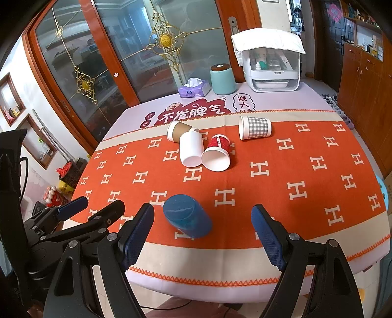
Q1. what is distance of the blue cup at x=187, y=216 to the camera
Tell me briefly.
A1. 9.0 inches or so.

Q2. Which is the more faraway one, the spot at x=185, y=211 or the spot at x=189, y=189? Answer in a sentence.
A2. The spot at x=189, y=189 sits farther back.

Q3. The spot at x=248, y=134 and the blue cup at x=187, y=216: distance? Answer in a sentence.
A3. It's about 11.2 inches.

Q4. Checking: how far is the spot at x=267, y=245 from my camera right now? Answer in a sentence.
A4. I'd say 3.4 inches.

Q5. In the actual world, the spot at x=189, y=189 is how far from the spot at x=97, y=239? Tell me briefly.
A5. Somewhere around 11.9 inches.

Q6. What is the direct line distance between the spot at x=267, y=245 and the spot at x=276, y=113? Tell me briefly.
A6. Around 20.5 inches, point to point.

